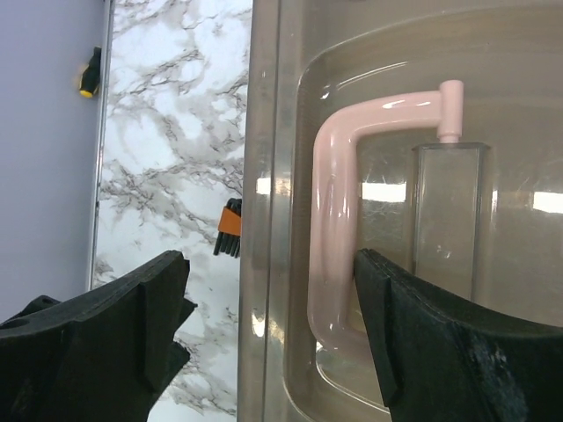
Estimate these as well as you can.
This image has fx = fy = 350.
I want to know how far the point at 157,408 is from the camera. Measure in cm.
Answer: 48.0 cm.
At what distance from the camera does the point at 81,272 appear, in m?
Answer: 0.577 m.
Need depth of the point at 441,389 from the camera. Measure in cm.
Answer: 6.9 cm.
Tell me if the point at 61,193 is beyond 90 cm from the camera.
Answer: Nope.
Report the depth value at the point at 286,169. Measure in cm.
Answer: 16.1 cm.
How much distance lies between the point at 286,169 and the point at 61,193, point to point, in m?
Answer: 0.511 m.
